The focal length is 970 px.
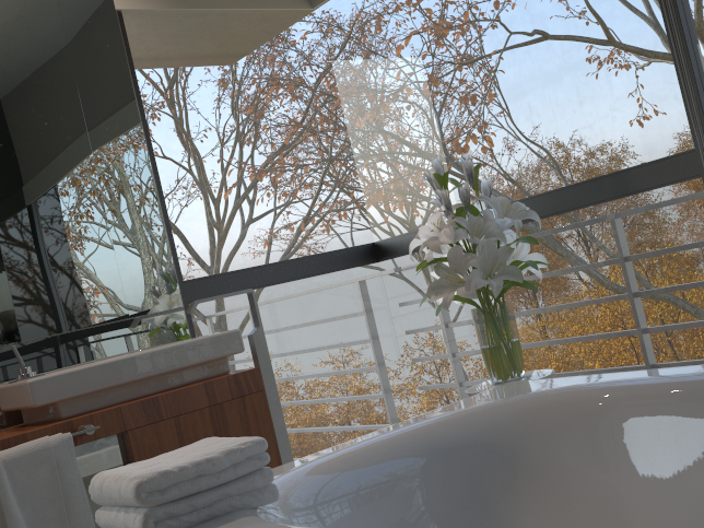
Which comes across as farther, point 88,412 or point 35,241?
point 35,241

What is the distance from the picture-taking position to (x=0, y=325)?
11.5 ft

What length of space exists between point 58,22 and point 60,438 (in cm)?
162

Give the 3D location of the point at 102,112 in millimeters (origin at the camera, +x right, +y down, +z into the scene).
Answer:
(-947, -580, 3776)

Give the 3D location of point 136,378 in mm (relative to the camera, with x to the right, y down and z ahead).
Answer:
(-705, 376, 3267)

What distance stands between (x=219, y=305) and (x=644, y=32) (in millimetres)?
21603

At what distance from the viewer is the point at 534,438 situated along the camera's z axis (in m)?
2.56

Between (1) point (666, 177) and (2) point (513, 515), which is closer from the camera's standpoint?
(2) point (513, 515)

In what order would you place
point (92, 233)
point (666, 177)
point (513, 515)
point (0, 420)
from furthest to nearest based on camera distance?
point (92, 233)
point (0, 420)
point (666, 177)
point (513, 515)

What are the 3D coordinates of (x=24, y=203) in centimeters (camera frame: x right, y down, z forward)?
(-115, -21, 354)

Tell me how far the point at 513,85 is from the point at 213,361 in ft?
9.89

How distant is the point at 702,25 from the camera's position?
13.2 metres

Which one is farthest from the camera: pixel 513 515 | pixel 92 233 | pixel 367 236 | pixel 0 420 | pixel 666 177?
pixel 367 236

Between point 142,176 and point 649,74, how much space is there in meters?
2.70

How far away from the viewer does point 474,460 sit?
255 centimetres

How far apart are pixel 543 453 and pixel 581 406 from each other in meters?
0.16

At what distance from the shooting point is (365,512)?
2.37 m

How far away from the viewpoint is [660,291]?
6554mm

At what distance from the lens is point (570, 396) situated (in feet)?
8.39

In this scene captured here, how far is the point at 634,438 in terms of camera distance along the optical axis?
7.77 ft

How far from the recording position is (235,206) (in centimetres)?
2483

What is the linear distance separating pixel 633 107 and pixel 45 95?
299 centimetres

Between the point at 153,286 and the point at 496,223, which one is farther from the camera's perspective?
the point at 153,286
